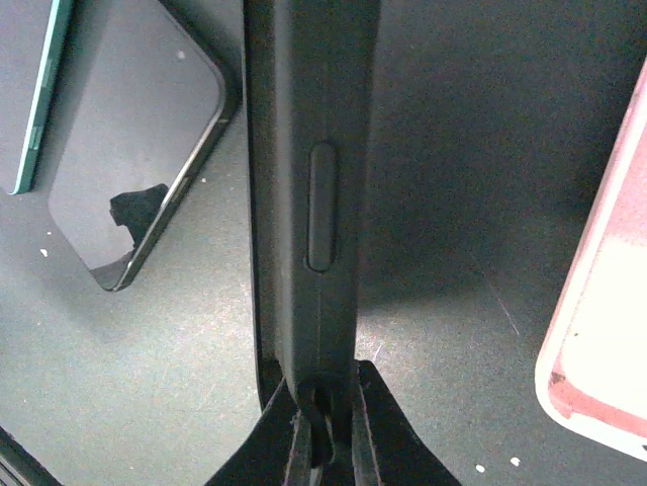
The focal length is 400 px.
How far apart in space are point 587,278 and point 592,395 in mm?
38

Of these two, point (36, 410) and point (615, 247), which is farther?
point (36, 410)

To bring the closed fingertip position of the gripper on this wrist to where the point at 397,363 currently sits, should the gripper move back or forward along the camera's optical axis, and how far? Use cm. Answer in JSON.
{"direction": "forward", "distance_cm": 5.9}

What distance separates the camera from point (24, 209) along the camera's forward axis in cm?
25.3

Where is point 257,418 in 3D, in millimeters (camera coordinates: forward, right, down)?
(201, -32, 89)

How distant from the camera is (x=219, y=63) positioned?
151mm

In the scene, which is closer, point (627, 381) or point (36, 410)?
point (627, 381)

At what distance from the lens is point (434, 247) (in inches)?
5.34

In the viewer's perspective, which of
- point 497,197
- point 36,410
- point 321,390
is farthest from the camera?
point 36,410

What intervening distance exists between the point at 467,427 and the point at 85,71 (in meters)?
0.235

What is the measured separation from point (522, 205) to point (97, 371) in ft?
0.894

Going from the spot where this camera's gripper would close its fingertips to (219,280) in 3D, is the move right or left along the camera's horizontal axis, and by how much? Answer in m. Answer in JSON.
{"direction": "left", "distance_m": 0.050}

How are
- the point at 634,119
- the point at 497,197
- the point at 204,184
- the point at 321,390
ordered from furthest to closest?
the point at 204,184, the point at 497,197, the point at 634,119, the point at 321,390

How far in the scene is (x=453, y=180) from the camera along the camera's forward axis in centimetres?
12.7

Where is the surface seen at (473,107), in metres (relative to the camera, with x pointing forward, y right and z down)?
(0.119, 0.047, -0.041)

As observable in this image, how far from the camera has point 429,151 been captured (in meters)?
0.128

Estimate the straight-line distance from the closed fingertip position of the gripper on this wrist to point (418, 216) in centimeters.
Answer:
6.6

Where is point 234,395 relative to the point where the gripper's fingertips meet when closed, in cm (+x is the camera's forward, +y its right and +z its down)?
(10.9, -4.7, 4.5)

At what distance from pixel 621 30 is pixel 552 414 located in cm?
10.9

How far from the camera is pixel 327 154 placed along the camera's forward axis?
0.173 feet

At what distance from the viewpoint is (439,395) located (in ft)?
0.491

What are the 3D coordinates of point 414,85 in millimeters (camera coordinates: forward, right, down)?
(125, 30, -50)

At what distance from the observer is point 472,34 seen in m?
0.114

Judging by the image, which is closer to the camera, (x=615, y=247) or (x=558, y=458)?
(x=615, y=247)

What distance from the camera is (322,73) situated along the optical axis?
0.049 m

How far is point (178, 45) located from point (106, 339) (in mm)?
184
